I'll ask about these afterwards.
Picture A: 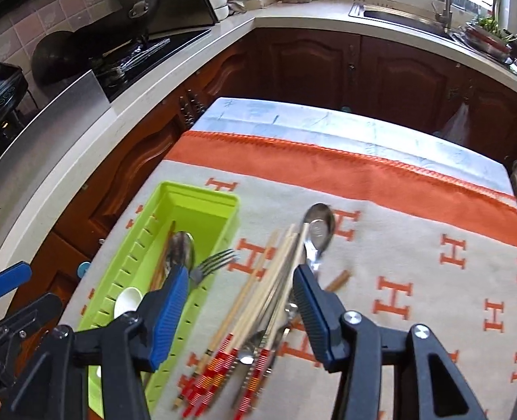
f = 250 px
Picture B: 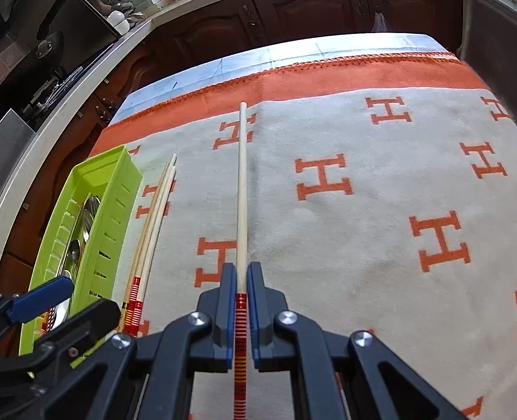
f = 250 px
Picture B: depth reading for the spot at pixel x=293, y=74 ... 0.299 metres
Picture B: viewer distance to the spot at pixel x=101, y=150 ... 0.364 metres
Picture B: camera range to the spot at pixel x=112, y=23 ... 0.543 metres
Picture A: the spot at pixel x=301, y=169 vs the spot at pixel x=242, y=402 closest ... The spot at pixel x=242, y=402
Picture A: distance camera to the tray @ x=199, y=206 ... 0.325 metres
